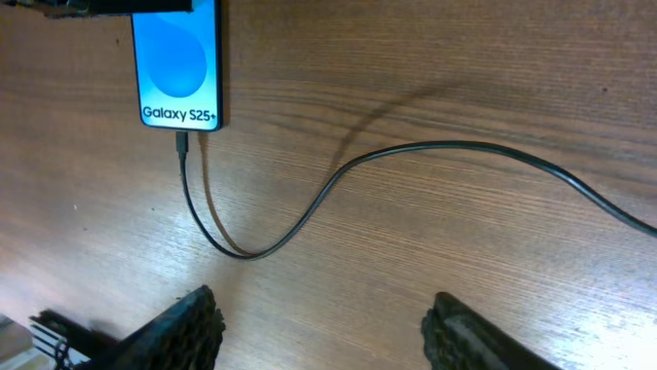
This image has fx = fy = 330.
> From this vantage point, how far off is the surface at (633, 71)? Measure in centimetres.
It's 17.4 cm away.
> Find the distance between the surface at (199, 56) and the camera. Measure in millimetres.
Depth: 276 mm.
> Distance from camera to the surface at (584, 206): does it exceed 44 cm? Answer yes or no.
No.
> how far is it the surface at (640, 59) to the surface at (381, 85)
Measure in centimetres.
Estimated: 13.8 cm.
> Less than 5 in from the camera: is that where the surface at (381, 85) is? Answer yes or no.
No.
